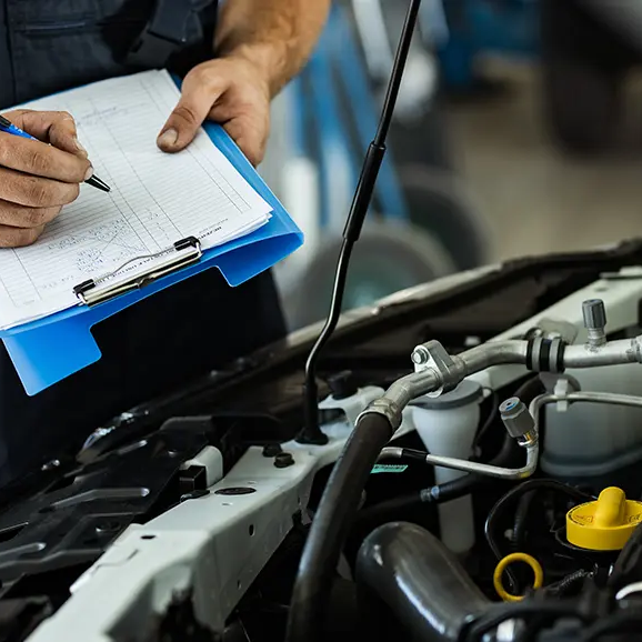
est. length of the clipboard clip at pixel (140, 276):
9 centimeters
